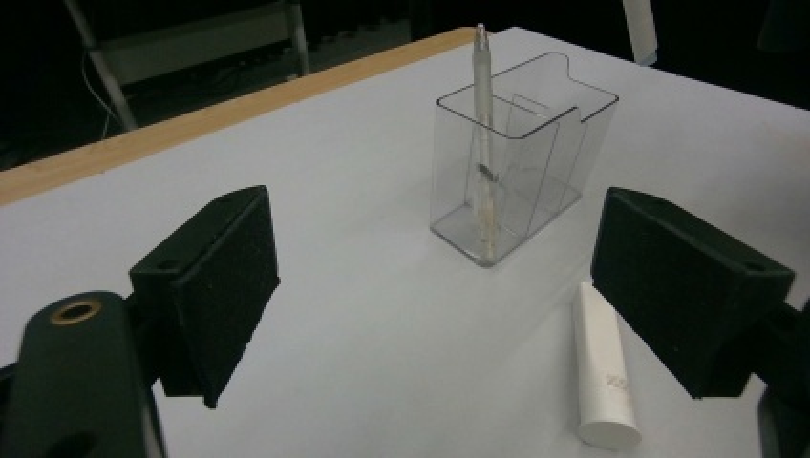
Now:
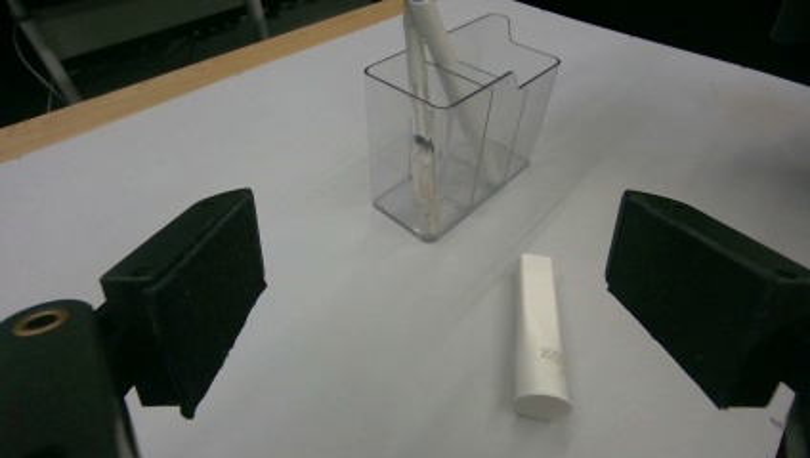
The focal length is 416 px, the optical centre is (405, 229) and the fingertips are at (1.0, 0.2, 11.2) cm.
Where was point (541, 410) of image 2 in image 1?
[609, 438]
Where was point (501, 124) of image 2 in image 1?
[562, 156]
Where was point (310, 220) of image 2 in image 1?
[366, 242]
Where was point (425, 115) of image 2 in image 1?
[489, 145]
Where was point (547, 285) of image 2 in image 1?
[609, 314]
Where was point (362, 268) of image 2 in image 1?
[419, 289]
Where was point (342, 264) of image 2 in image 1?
[400, 285]
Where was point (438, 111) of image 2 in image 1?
[508, 141]
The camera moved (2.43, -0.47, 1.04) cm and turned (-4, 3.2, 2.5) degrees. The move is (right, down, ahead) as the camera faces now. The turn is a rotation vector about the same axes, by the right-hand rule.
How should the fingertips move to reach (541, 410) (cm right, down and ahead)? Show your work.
In image 1: (609, 438)
Lens distortion: small
Corrected for the turn = (609, 438) rotated by (4, -3.2, -2.5) degrees = (583, 390)
Parallax in x = 583 − 541 = 42 px
Pixels from centre = 583 − 405 = 178 px
Depth = (focal length × move right − pixels from centre × move ahead) ÷ parallax = (416 × 2.43 − 178 × 1.04) ÷ 42 = (1010.88 − 185.12) ÷ 42 = 825.76 ÷ 42 = 19.7 cm
Right of the camera = (x − centre x) × depth ÷ focal length = (541 − 405) × 19.7 ÷ 416 = 6.4 cm
Down from the camera = (y − centre y) × depth ÷ focal length = (410 − 229) × 19.7 ÷ 416 = 8.6 cm
From the fingertips = (right, down, depth) − fingertips = (6.4, 8.6, 19.7) − (1.0, 0.2, 11.2) = (5.4, 8.4, 8.5) cm
Between the fingers? no
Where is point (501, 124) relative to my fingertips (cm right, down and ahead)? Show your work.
In image 1: (562, 156)
Lens distortion: small
Corrected for the turn = (562, 156) rotated by (4, -3.2, -2.5) degrees = (534, 121)
Parallax in x = 534 − 501 = 33 px
Pixels from centre = 534 − 405 = 129 px
Depth = (focal length × move right − pixels from centre × move ahead) ÷ parallax = (416 × 2.43 − 129 × 1.04) ÷ 33 = (1010.88 − 134.16) ÷ 33 = 876.72 ÷ 33 = 26.6 cm
Right of the camera = (x − centre x) × depth ÷ focal length = (501 − 405) × 26.6 ÷ 416 = 6.1 cm
Down from the camera = (y − centre y) × depth ÷ focal length = (124 − 229) × 26.6 ÷ 416 = -6.7 cm
From the fingertips = (right, down, depth) − fingertips = (6.1, -6.7, 26.6) − (1.0, 0.2, 11.2) = (5.1, -6.9, 15.4) cm
Between the fingers? no
